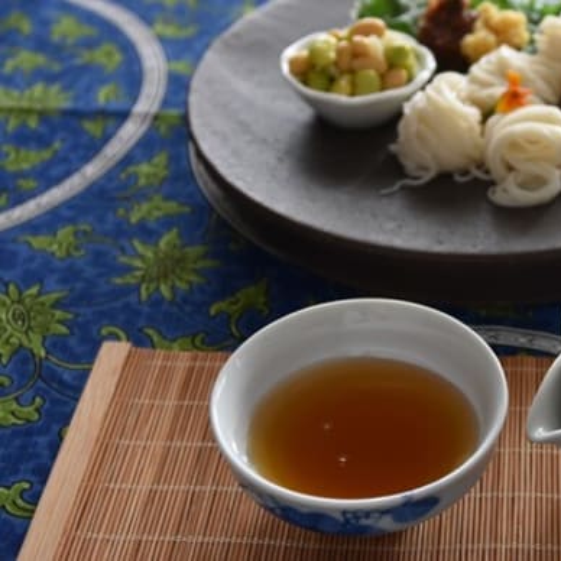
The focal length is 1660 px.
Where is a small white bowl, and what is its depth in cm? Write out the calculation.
Position in the image: (357, 341)
Edge pixels: (213, 420), (505, 385)
Size in pixels = √((505 - 213)² + (420 - 385)²) = 294 px
Actual size ≈ 8.9 cm
Depth = focal length · actual size / size in pixels = 1660 · 8.9 / 294 = 50.3 cm
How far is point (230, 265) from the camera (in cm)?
63.9
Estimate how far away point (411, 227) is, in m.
0.598
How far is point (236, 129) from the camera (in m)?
0.663
